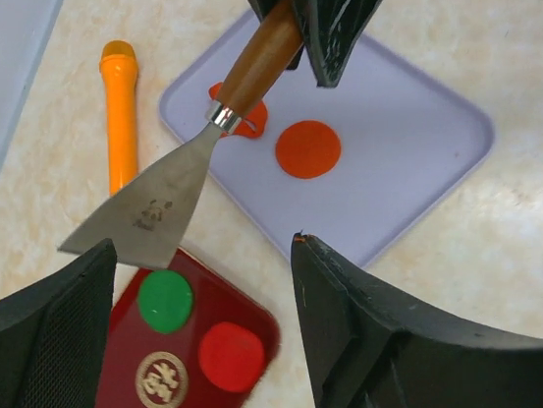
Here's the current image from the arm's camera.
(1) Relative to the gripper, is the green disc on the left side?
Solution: yes
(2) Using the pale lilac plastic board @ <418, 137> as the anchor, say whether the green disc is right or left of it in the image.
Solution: left
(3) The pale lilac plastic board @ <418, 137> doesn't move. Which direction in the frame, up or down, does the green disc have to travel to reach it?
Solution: up
